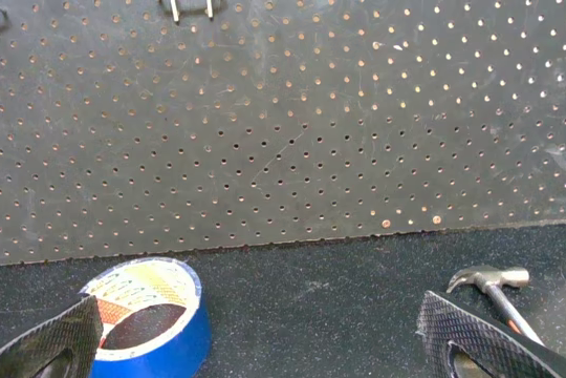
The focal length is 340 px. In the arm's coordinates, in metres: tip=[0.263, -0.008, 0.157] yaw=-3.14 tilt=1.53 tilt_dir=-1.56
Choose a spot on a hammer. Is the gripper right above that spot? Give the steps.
Hammer: at (488, 279)
Going straight down, the gripper lands: below the image
Error right in the image ≈ 0.173 m
Error up in the image ≈ 0.136 m
Image right, in the arm's axes = (cos(yaw), sin(yaw)) = (cos(-3.14), sin(-3.14)) = (-1.000, -0.002)
Image up, in the arm's axes = (-sin(yaw), cos(yaw)) = (0.002, -1.000)
Move = error right × image right + error up × image up = 0.173 × (-1.000, -0.002) + 0.136 × (0.002, -1.000) = (-0.173, -0.136) m
New position = tip + move = (0.263, -0.008) + (-0.173, -0.136) = (0.090, -0.144) m
Length of the move = √((-0.173)² + (-0.136)²) = 0.220 m
Lined up (within 0.02 m)? 0.220 ≥ 0.02, so no
